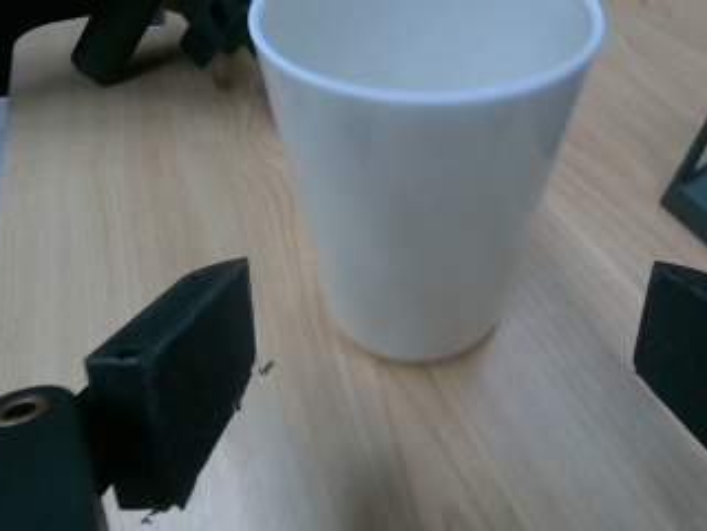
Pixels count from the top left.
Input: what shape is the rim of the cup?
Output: round
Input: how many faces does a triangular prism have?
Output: five faces
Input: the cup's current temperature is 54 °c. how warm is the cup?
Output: 54 °c
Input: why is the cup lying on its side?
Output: it isn't on its side, it's standing upright.
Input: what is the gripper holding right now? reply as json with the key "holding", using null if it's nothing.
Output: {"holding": null}
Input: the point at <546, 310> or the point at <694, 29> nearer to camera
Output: the point at <546, 310>
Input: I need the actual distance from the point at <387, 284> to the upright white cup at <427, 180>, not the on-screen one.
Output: 0.040 meters
